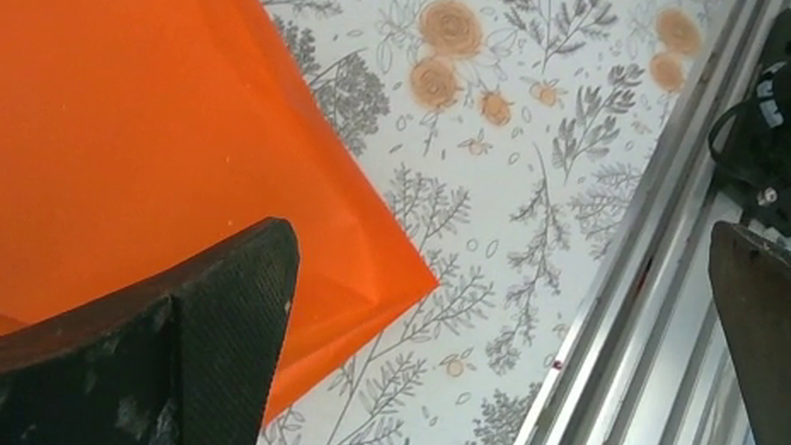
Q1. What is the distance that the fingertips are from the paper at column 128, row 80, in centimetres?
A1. I estimate 18.9 centimetres.

